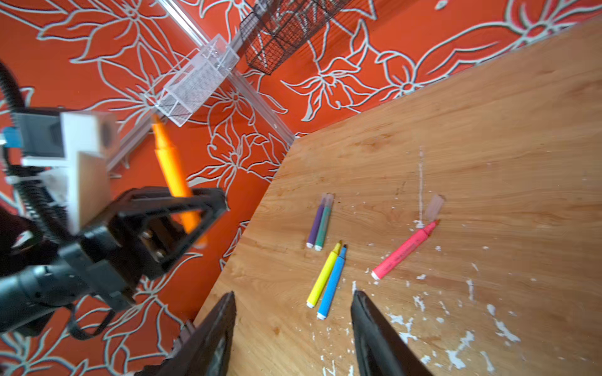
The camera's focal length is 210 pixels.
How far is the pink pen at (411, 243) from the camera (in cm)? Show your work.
Real span: about 12.5 cm
Edges: (373, 277), (438, 220)
Apparent span = sqrt((438 - 373)^2 + (277 - 220)^2) = 86 px
Depth = focal length * real span / apparent span = 210 * 12.5 / 86 = 30.5 cm
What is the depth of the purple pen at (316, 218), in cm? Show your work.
Real span: about 13.5 cm
Edges: (309, 247), (324, 193)
Apparent span = sqrt((324 - 309)^2 + (247 - 193)^2) = 56 px
Depth = focal length * real span / apparent span = 210 * 13.5 / 56 = 50.6 cm
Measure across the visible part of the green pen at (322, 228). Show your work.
Real span: about 13.7 cm
Edges: (317, 250), (331, 194)
Apparent span = sqrt((331 - 317)^2 + (250 - 194)^2) = 58 px
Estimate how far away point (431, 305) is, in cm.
26.2
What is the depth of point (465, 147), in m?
0.356
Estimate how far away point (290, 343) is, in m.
0.362
